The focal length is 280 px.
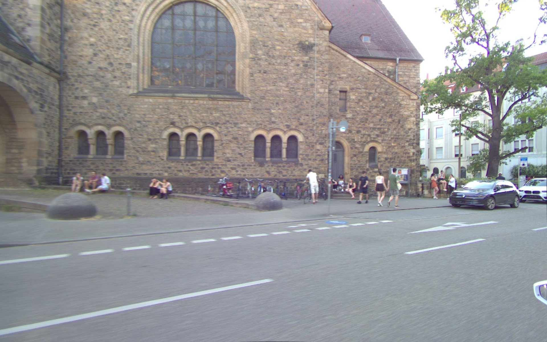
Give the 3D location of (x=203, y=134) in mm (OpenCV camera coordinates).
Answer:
(-4497, -2334, 17555)

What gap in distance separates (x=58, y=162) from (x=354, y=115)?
18.6m

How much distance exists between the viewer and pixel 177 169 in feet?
56.0

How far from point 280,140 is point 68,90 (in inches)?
506

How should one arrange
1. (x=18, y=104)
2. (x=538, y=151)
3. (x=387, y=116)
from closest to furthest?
1. (x=18, y=104)
2. (x=387, y=116)
3. (x=538, y=151)

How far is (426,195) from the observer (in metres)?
19.6

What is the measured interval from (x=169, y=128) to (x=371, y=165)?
44.2 ft

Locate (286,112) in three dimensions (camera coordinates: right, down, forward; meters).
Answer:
(0.68, -3.70, 17.77)

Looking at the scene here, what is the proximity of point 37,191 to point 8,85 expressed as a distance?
5049 mm

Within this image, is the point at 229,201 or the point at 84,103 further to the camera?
the point at 84,103

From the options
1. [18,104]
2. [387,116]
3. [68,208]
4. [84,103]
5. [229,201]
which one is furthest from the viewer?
[387,116]

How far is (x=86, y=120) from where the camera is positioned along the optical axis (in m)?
16.6

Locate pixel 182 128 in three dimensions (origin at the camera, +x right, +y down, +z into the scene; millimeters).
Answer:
(-5656, -2638, 17101)

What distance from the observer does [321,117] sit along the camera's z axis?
59.0 feet

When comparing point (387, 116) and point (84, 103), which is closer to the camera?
point (84, 103)

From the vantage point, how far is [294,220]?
9371 millimetres

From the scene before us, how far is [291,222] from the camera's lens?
900cm

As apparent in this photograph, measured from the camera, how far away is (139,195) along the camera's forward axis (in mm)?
13974

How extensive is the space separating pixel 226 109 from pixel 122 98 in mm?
6157

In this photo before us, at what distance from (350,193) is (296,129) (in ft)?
16.6

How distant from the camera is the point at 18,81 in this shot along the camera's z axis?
44.4ft

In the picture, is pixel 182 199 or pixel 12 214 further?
pixel 182 199

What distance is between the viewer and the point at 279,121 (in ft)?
58.0
